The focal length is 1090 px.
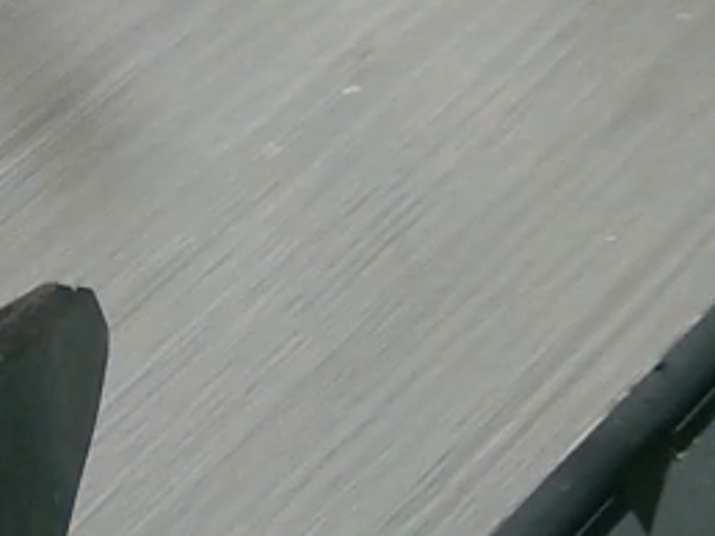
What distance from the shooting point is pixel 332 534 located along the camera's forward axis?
0.402 m

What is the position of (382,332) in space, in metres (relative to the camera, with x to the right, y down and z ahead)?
(0.009, 0.023, 0.394)

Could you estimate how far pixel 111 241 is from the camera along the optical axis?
1.156 feet

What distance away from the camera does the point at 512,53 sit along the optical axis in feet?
1.287

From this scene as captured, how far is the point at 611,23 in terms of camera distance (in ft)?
1.330

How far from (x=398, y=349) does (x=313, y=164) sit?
0.076 m

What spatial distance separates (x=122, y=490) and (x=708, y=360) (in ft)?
0.832

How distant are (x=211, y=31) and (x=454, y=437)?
17.5 centimetres

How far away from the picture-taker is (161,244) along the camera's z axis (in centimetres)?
35.9

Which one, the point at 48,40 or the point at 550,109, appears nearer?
the point at 48,40

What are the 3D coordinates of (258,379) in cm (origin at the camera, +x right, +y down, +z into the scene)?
(-3.3, 3.8, 38.0)

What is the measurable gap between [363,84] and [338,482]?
0.143m

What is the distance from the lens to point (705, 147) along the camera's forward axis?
17.05 inches

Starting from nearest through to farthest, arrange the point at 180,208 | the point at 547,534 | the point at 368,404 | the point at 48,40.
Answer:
the point at 48,40
the point at 180,208
the point at 368,404
the point at 547,534

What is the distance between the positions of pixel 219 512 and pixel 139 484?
0.030 metres

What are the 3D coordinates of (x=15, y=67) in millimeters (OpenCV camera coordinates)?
(-103, -61, 332)

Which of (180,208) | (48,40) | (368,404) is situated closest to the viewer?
(48,40)

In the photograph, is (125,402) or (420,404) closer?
(125,402)

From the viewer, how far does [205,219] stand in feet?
1.189

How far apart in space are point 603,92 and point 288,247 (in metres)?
0.137

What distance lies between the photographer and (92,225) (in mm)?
349

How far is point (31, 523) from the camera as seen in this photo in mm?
128
